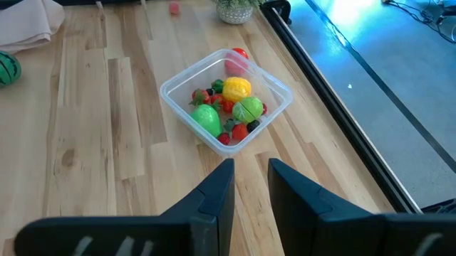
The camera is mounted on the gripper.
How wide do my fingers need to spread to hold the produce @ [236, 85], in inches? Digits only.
2.0
